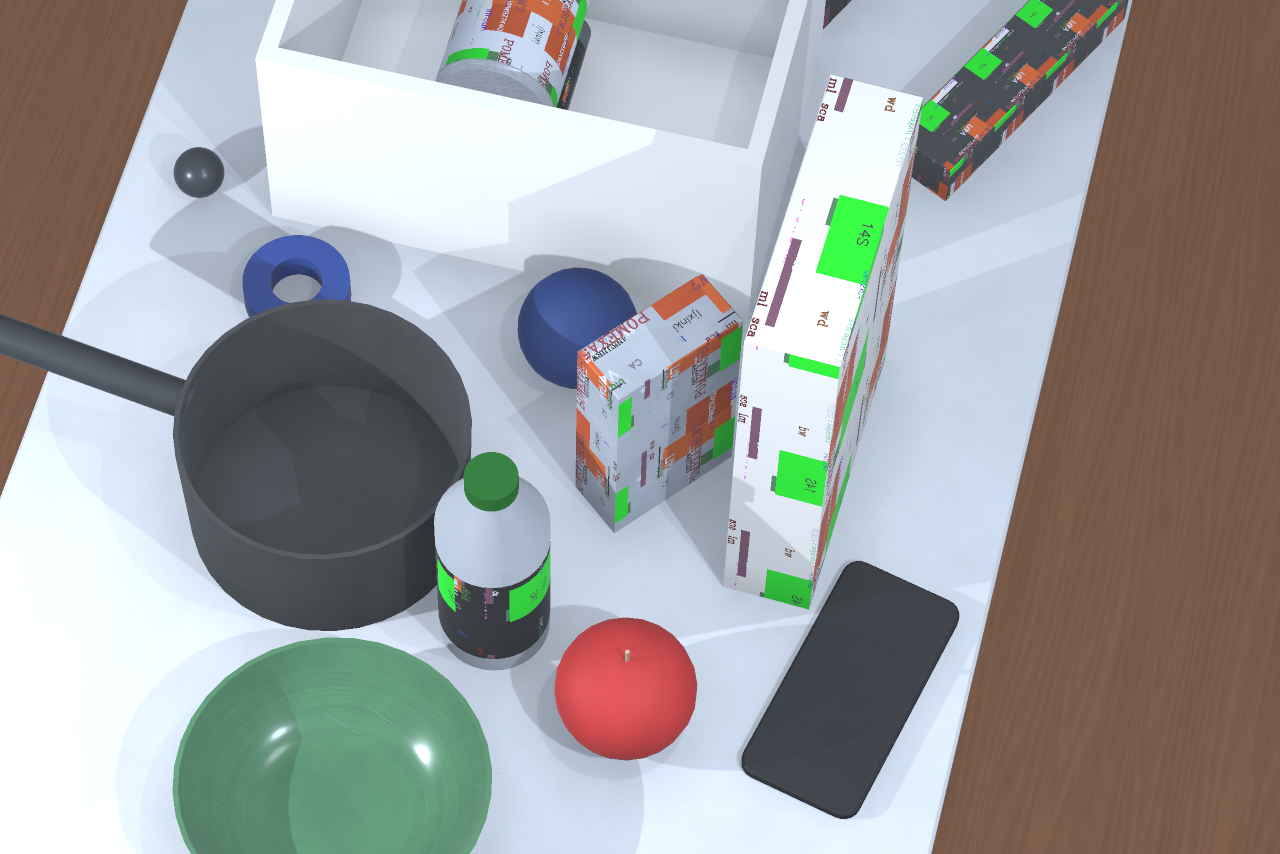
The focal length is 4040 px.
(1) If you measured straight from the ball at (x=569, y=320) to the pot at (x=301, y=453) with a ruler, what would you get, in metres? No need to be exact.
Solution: The distance is about 0.2 m.
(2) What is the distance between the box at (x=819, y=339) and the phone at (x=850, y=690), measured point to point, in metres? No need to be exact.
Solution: 0.3 m
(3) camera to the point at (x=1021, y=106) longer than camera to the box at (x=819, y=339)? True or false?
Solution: true
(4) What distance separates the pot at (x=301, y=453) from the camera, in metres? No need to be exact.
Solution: Around 2.4 m.
